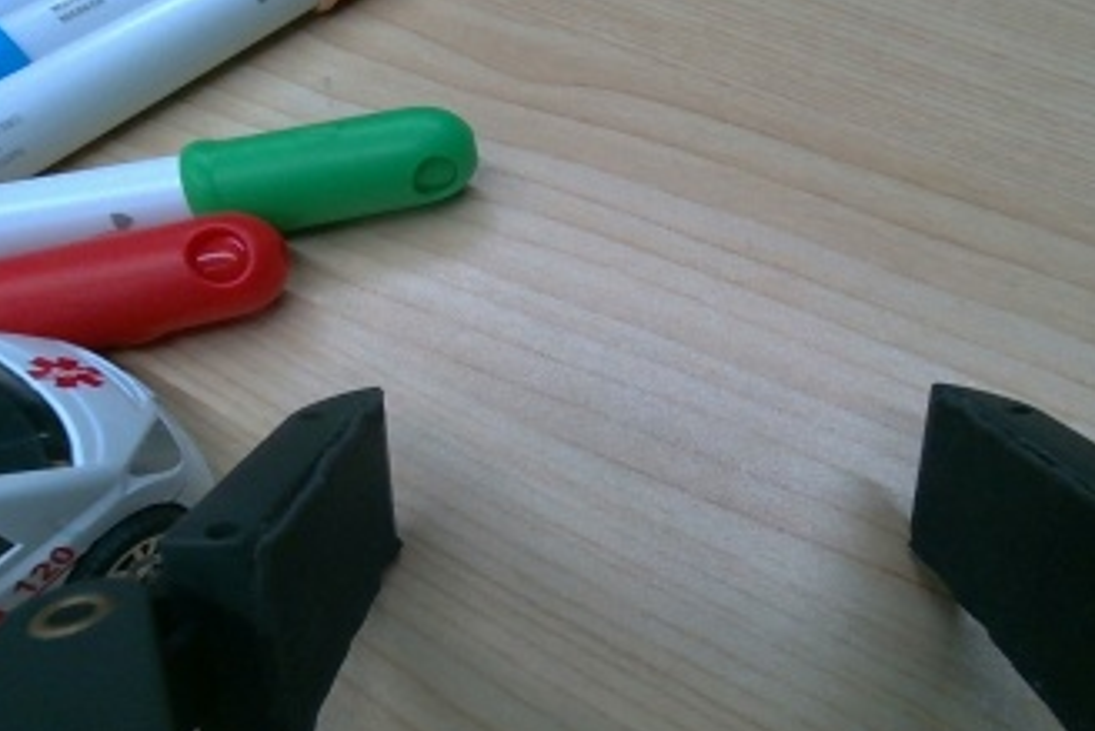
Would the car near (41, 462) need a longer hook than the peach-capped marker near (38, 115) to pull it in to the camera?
no
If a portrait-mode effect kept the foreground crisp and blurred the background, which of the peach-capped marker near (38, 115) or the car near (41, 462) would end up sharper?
the car
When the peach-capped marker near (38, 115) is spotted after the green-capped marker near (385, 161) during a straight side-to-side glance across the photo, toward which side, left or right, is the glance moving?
left
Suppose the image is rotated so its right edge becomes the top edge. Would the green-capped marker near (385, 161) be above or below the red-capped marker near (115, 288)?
above
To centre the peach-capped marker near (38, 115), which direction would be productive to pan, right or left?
left
